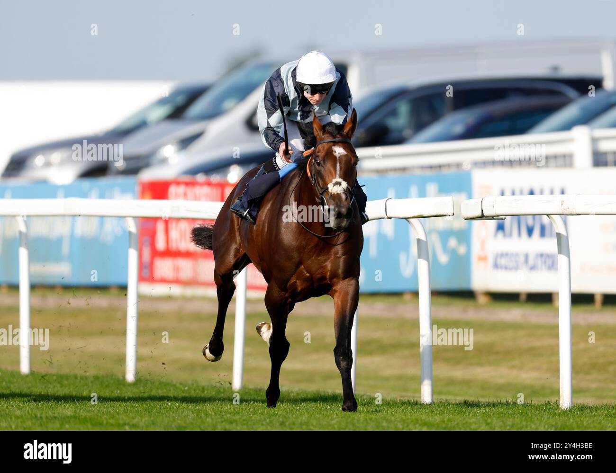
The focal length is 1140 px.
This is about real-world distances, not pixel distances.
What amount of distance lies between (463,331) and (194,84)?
14.0m

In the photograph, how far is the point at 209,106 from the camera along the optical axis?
20859 millimetres

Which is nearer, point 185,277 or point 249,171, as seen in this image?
point 249,171

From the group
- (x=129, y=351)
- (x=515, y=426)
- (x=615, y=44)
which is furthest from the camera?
(x=615, y=44)

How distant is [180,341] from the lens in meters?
12.7

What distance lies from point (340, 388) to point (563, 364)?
3.03 m

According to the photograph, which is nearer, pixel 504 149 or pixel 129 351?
pixel 129 351

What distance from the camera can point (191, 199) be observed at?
16.4m

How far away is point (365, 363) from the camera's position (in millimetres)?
11055

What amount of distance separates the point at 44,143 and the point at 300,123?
17.3m

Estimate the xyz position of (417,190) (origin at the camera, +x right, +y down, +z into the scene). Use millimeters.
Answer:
(1430, -608, 14938)

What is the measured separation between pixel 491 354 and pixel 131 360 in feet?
13.1

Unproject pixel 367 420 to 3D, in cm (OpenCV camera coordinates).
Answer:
(30, 93, 577)

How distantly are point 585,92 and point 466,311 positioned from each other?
26.8 ft

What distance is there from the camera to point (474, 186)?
14.3 m

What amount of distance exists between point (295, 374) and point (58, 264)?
7.89 m

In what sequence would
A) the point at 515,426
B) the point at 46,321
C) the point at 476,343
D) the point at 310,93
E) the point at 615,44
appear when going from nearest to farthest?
the point at 515,426 → the point at 310,93 → the point at 476,343 → the point at 46,321 → the point at 615,44

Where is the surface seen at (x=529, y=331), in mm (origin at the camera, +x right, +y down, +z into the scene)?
(2336, 999, 12031)

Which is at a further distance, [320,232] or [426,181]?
[426,181]

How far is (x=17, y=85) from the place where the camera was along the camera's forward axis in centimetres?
3578

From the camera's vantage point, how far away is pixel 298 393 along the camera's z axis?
7984mm

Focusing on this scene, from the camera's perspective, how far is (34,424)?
5.58m

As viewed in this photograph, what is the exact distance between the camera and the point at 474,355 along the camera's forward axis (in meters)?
11.1
